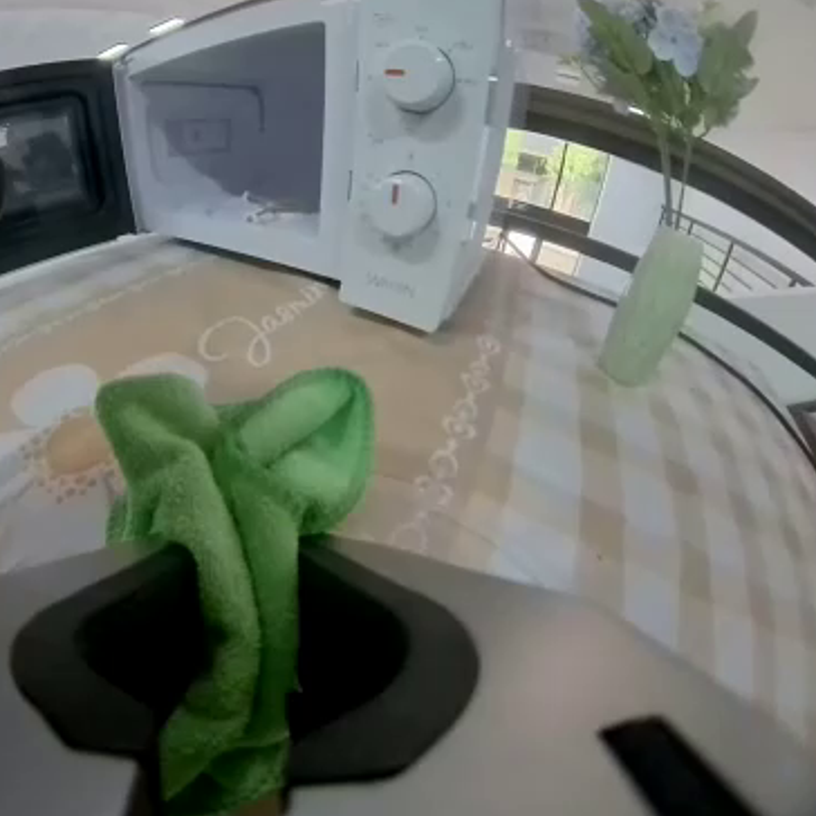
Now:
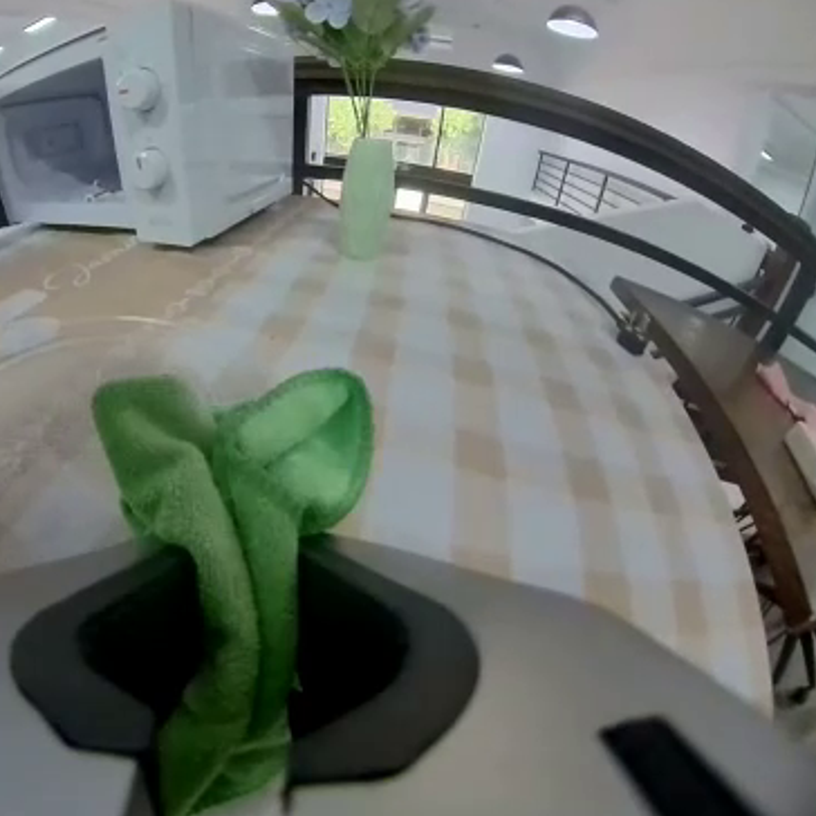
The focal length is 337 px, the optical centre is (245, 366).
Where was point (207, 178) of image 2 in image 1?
[472, 234]
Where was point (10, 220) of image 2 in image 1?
[138, 228]
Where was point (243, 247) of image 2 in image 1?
[485, 338]
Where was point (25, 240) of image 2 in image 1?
[156, 258]
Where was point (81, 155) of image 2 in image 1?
[228, 159]
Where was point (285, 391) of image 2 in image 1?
moved
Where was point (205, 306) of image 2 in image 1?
[491, 465]
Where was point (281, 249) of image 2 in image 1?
[532, 350]
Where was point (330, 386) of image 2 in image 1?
moved
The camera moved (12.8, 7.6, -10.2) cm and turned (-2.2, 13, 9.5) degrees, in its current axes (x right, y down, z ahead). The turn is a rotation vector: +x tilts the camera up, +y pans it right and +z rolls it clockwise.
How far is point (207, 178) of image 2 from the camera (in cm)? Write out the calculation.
In image 1: (472, 234)
Lens distortion: too large to triangulate
Estimated depth ~ 32.3 cm
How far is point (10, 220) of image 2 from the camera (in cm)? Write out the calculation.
In image 1: (138, 228)
Lens distortion: too large to triangulate
Estimated depth ~ 49.6 cm
